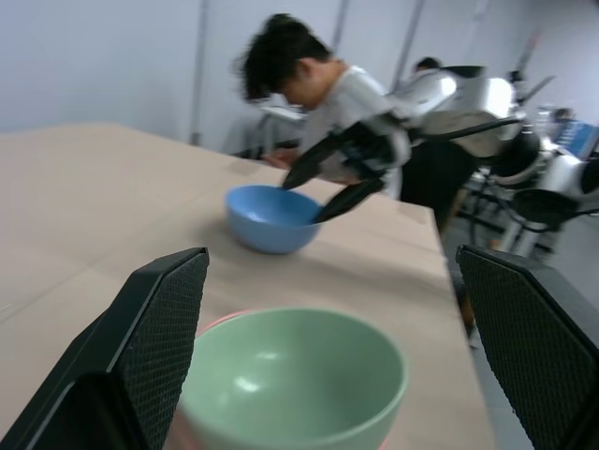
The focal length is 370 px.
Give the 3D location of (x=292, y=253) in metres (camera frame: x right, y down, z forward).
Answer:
(-0.009, 0.034, 0.463)

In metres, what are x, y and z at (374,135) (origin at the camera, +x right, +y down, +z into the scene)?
(0.071, -0.085, 0.345)

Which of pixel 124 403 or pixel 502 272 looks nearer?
pixel 124 403

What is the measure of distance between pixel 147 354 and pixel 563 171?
1.449 ft

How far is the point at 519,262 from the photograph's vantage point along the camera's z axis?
0.08 meters

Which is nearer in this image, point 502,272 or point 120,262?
point 502,272

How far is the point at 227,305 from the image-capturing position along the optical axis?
0.35m

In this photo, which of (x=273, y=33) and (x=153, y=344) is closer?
(x=153, y=344)

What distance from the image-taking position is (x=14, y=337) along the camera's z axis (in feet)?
0.90

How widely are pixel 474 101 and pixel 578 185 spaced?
0.482 feet

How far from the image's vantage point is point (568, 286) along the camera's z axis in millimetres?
70

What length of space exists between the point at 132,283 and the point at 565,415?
0.268 ft

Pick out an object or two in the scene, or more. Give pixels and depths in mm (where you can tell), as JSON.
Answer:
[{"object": "blue bowl", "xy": [271, 217]}, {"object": "person", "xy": [319, 84], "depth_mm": 895}]

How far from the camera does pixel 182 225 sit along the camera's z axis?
1.575 feet

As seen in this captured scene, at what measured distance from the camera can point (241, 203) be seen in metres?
0.49

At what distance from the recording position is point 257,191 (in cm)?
50.5

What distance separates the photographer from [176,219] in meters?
0.49

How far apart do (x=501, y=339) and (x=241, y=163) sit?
846mm
